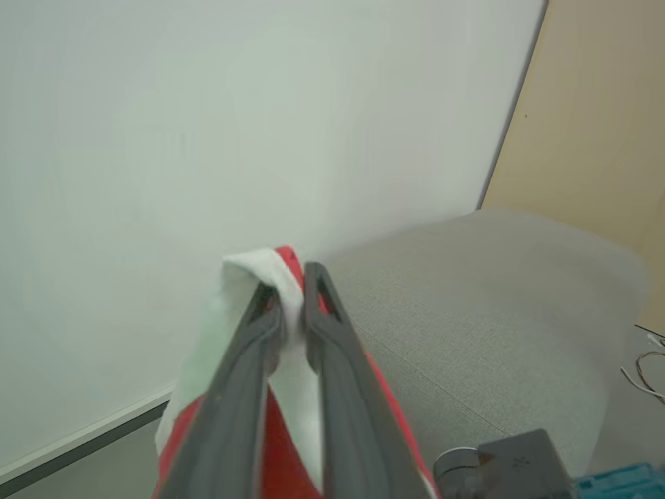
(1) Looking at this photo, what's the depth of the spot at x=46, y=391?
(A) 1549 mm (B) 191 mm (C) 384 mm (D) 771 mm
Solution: (C)
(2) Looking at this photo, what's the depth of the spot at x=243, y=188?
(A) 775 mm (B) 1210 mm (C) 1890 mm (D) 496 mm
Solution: (D)
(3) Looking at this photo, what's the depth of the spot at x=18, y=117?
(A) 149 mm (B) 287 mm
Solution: (B)
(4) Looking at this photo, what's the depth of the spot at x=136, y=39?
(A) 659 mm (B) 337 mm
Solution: (B)
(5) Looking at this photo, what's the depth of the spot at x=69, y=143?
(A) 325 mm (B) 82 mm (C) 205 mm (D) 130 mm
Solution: (A)
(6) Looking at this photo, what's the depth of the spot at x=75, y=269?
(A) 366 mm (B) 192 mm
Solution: (A)
